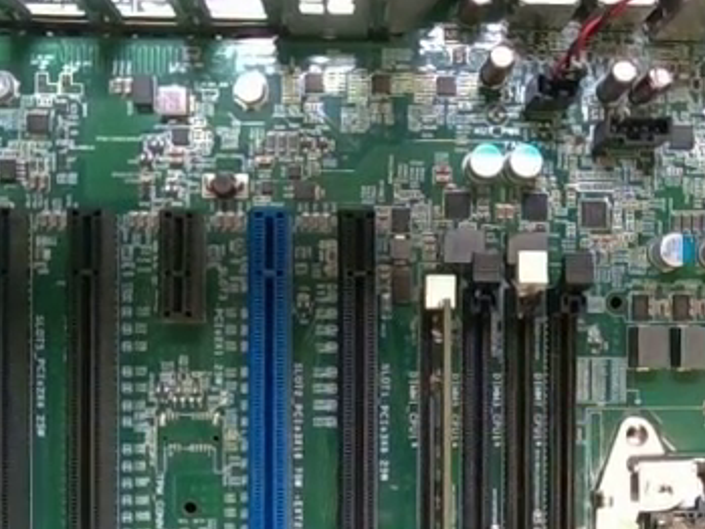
Measure the straight-line distance from the ram at pixel (441, 447) to the spot at (19, 307). (Unit: cm)
10.4 centimetres
What's the distance to the ram at pixel (441, 447) from the camera position? (Unit: cm)
18.7 centimetres
Checking: how far is the spot at (59, 73) from my camera right now? (Unit: cm)
19.8 centimetres
depth of the spot at (635, 162)
(Unit: cm)
19.5 centimetres
